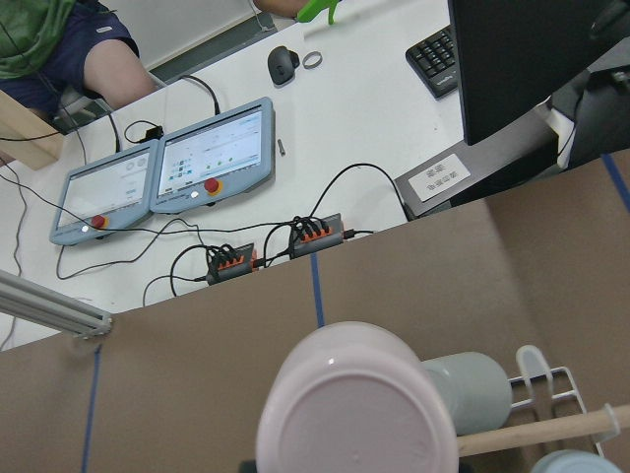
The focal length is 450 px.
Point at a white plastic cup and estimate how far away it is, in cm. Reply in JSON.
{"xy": [355, 406], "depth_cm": 13.7}
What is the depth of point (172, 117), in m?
1.155
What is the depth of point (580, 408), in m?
0.463
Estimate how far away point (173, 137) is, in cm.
107.0
